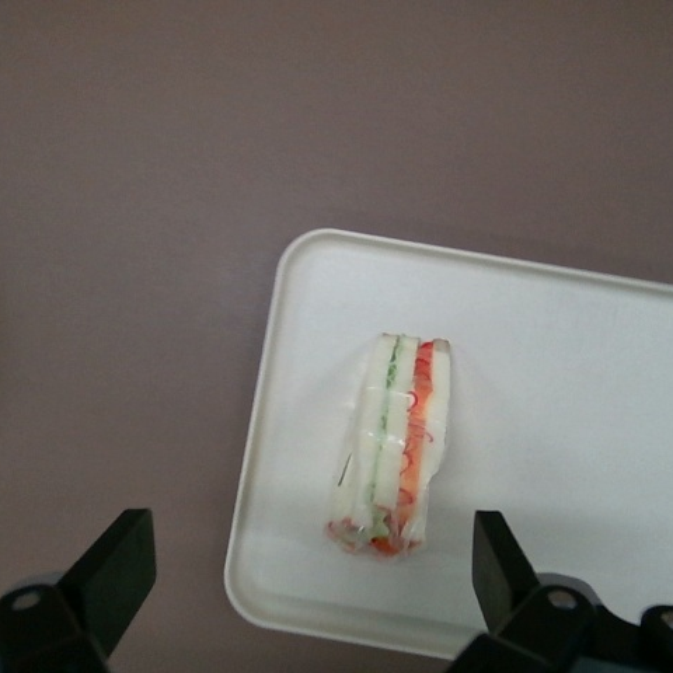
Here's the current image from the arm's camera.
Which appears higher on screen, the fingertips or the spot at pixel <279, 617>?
the fingertips

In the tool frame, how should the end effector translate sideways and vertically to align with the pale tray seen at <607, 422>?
right: 7.1 inches / down: 1.3 inches

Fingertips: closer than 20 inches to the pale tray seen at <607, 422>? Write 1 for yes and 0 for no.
1

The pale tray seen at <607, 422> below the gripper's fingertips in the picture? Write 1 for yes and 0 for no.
0

